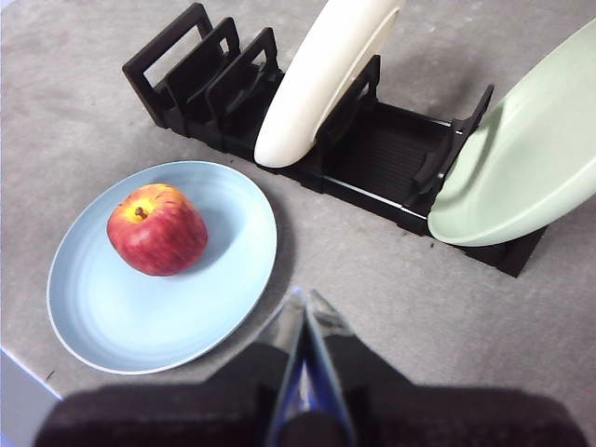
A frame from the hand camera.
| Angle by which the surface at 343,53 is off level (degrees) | 85 |
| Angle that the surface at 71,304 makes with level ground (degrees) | 33 |
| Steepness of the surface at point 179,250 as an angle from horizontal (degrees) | 79 |
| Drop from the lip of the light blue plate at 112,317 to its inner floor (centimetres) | 1.8 |
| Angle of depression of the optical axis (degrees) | 57 |
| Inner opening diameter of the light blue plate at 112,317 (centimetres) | 18.8 |
